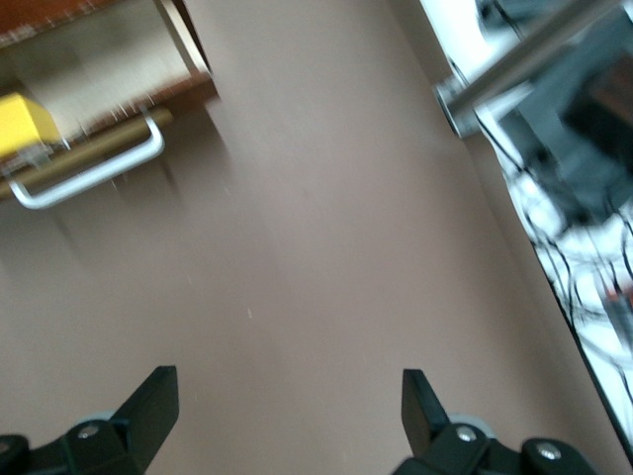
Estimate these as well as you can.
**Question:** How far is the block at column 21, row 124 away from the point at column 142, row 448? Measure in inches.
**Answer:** I'd say 15.9 inches.

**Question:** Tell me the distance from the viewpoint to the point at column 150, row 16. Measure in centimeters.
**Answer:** About 45.5 centimeters from the camera.

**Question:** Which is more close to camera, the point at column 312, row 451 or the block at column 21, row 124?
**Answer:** The block at column 21, row 124 is closer to the camera.

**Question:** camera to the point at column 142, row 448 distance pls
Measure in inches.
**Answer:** Maybe 4.7 inches.

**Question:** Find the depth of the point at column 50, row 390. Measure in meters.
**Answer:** 0.547 meters.

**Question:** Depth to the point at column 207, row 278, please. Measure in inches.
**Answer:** Close to 22.6 inches.

